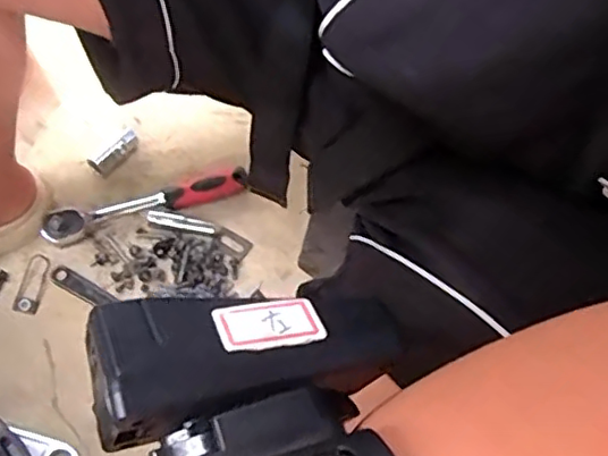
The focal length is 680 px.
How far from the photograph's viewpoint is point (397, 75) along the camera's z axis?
0.806 ft

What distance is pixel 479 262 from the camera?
272mm

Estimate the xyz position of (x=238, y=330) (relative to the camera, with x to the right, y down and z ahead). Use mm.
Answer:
(-15, 23, 149)

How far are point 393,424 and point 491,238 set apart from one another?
151 mm

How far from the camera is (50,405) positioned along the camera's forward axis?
2.201 feet

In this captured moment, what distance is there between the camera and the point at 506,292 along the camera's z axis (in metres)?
0.257

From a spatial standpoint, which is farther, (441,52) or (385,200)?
(385,200)

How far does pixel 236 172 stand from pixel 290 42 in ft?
1.385

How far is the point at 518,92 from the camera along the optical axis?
0.222 metres

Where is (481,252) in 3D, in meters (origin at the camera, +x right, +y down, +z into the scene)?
(0.068, 0.010, 0.274)

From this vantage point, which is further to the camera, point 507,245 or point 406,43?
point 507,245

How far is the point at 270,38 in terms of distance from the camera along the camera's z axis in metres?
0.403

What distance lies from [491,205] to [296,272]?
521 mm

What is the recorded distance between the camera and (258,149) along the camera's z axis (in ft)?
1.586

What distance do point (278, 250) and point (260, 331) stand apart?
638 millimetres

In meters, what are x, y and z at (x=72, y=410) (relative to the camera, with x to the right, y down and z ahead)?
(-0.240, 0.189, 0.672)

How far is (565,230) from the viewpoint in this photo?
0.824ft

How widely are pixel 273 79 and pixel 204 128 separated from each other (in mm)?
438

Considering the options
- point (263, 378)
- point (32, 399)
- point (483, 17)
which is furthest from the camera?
point (32, 399)

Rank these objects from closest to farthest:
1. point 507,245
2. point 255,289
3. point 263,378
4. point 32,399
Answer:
point 263,378 < point 507,245 < point 32,399 < point 255,289

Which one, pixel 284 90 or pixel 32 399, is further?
pixel 32 399

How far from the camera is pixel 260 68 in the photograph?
423 millimetres
